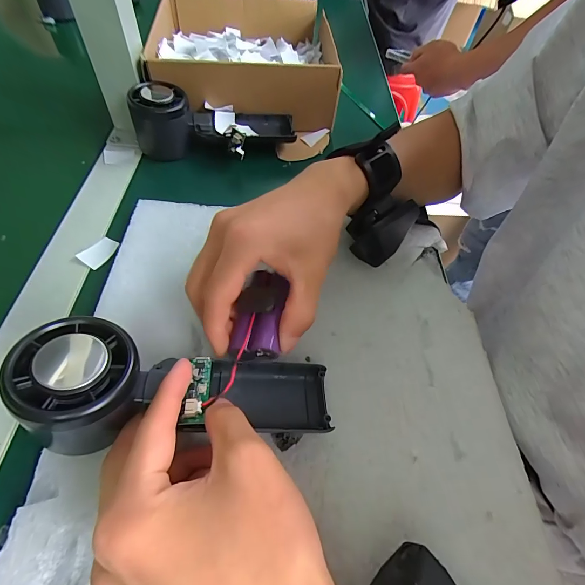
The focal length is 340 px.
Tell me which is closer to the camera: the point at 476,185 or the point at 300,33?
the point at 476,185

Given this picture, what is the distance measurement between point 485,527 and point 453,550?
2.4cm

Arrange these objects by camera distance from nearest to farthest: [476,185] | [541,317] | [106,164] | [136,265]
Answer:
[541,317] → [136,265] → [476,185] → [106,164]

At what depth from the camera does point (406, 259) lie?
0.295 meters

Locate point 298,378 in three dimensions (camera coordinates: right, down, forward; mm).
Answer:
(4, 56, 220)

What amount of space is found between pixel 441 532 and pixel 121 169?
15.30 inches

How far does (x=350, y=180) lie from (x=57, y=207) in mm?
366

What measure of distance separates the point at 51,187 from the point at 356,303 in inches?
14.86

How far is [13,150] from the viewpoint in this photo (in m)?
0.359

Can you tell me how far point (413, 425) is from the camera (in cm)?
21.5

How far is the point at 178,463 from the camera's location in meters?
0.179

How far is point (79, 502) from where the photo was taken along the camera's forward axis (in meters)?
0.175

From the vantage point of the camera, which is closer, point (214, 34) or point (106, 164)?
point (106, 164)

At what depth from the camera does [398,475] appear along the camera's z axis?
19.8cm

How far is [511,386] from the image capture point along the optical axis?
0.822ft

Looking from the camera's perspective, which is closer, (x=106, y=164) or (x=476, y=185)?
(x=476, y=185)

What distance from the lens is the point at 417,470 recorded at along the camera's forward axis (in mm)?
200

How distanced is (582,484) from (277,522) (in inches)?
7.51

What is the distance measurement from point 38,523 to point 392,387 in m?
0.210

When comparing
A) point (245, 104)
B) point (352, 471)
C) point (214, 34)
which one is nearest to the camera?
point (352, 471)

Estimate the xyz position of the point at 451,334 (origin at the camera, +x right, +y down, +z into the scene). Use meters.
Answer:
(0.119, 0.031, 0.251)

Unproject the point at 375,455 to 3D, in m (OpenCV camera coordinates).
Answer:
(0.050, 0.098, 0.203)

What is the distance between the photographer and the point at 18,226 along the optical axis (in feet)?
1.289
